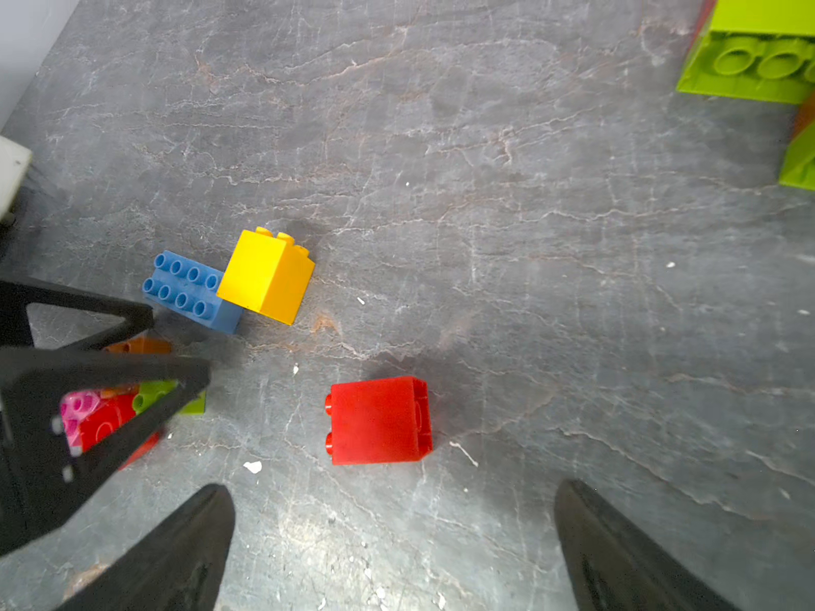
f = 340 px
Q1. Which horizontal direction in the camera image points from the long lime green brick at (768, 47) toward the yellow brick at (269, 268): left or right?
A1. left

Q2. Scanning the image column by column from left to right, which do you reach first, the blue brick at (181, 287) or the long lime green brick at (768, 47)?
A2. the blue brick

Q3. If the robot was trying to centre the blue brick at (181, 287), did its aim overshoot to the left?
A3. no

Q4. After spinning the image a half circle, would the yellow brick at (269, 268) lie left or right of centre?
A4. right

